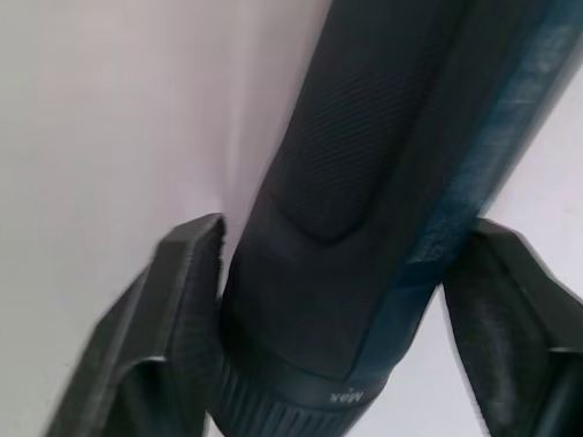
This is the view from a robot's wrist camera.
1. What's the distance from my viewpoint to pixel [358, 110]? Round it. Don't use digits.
Seven centimetres.
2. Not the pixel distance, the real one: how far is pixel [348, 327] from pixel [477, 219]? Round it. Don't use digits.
Three centimetres.
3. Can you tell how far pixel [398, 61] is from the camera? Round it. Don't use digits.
Six centimetres.
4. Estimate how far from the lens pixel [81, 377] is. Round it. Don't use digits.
Six centimetres.
